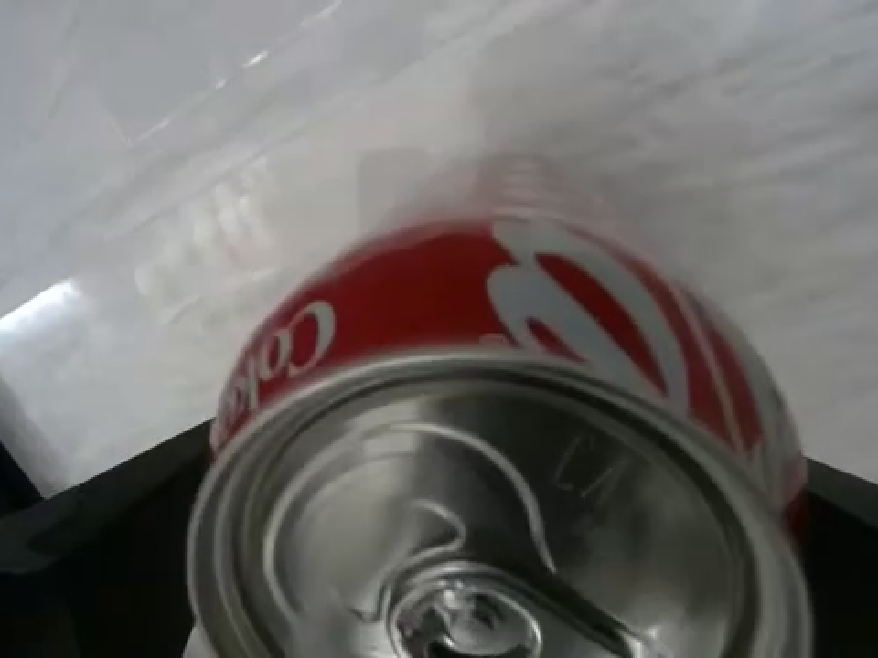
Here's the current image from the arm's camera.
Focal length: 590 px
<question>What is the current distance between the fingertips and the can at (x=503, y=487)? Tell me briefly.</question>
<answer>The gap between the jaw tips and the can at (x=503, y=487) is about 1.7 in.</answer>
